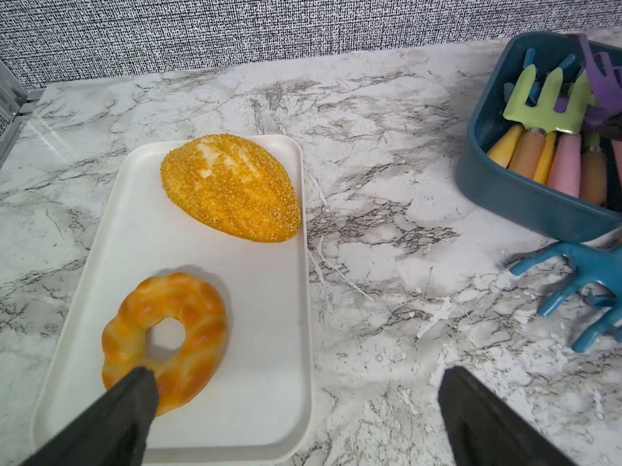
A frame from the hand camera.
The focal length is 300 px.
If the camera swivels sideways, in which direction, left or right, does the purple rake @ (608,84) get centred before it is lost?
[A] left
[B] right
[B]
A lid slides in horizontally and hides the purple rake @ (608,84) only after hiding the seeded bread loaf @ (229,188). From which side of the image does it enter: right or left?
[A] right
[B] left
[B]
In a y-up frame laid over the photo, is the y component of the offset vector from the seeded bread loaf @ (229,188) toward the purple rake @ (608,84) positive or negative?
[A] positive
[B] negative
[A]
